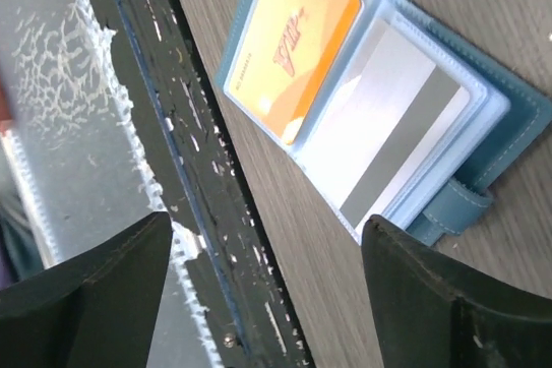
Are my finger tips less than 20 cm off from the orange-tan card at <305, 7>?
yep
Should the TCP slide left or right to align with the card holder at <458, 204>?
right
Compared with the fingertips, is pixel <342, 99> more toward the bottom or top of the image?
top
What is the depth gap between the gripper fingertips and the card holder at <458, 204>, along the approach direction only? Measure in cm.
1.7 cm
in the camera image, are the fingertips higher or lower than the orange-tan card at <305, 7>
lower
